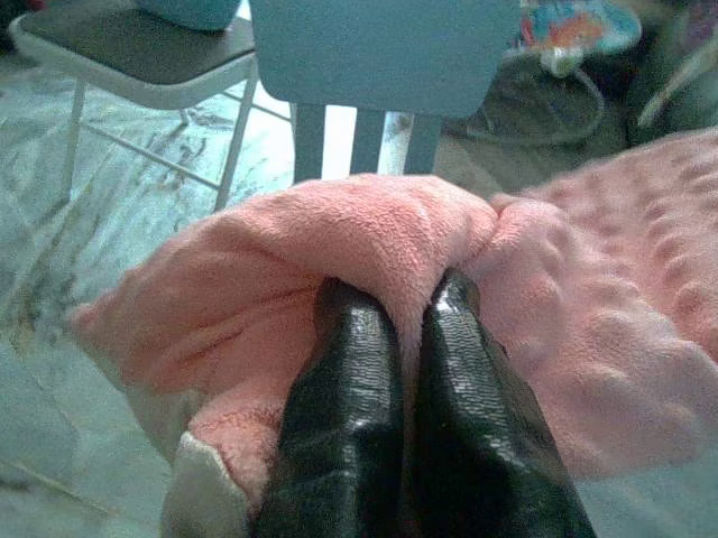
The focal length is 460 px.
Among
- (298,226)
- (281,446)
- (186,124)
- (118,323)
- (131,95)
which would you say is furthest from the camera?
(186,124)

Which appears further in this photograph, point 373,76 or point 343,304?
point 373,76

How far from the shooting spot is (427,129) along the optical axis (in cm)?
67.9

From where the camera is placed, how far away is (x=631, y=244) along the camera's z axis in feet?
0.57

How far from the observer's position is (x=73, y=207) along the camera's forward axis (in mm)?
1047

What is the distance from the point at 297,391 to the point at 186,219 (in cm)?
108.8

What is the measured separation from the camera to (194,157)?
119.4cm

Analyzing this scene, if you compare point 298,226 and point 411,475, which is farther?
point 298,226

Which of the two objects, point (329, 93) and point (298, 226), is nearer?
point (298, 226)

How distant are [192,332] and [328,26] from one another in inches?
22.09

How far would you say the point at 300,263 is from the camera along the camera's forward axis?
9.6 cm

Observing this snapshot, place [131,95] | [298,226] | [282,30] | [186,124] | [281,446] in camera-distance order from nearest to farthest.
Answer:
[281,446]
[298,226]
[282,30]
[131,95]
[186,124]

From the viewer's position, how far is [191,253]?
118mm

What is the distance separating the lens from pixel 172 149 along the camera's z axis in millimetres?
1201

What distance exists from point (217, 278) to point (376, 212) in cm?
4.7

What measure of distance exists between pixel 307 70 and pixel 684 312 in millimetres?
581

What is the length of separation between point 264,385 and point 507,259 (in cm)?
6.5

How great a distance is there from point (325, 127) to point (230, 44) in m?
0.32

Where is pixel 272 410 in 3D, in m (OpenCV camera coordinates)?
(-0.015, 0.022, 0.074)

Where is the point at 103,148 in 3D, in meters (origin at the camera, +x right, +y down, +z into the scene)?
(-0.673, -0.321, 1.182)

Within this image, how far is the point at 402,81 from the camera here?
0.63 m

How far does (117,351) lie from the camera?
0.14 metres

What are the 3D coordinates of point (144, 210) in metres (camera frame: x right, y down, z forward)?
(-0.511, -0.144, 1.067)
